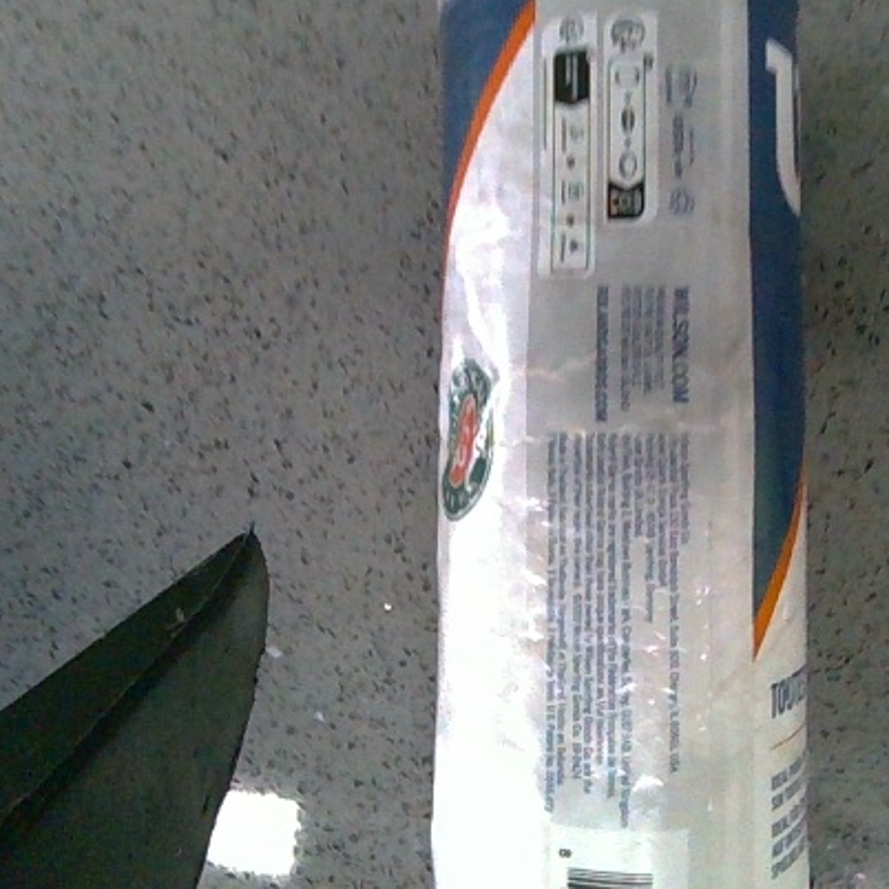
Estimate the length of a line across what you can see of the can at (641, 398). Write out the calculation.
Actual span ≈ 6.9 cm
Opposite edges: (441, 398), (803, 398)
Span in pixels = 803 − 441 = 362 px
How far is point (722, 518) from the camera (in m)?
0.151
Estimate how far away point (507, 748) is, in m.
0.152
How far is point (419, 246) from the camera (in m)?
0.232
